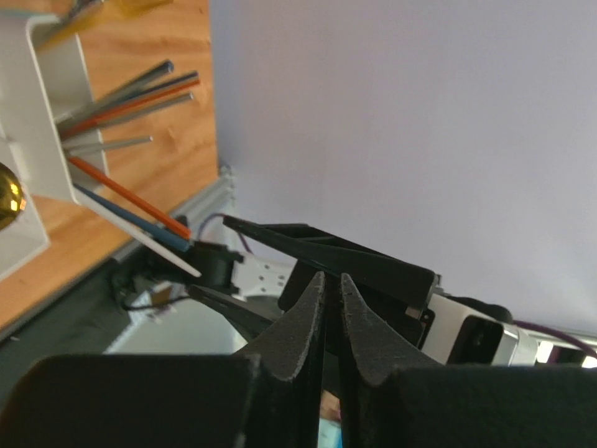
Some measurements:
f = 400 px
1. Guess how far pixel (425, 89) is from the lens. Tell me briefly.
Estimated at 72 cm.
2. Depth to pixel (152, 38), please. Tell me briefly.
59 cm, roughly.
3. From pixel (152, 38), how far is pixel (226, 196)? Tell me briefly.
Close to 38 cm.
